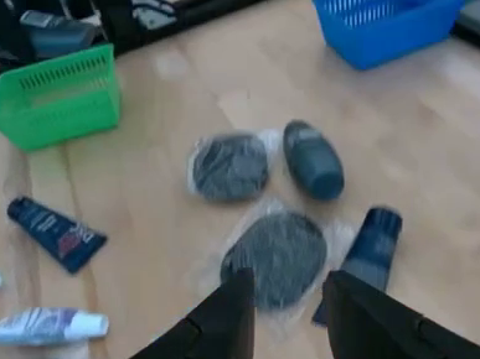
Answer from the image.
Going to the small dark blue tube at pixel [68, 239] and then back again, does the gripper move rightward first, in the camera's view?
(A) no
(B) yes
(A)
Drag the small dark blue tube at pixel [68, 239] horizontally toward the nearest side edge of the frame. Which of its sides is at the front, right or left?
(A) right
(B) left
(B)
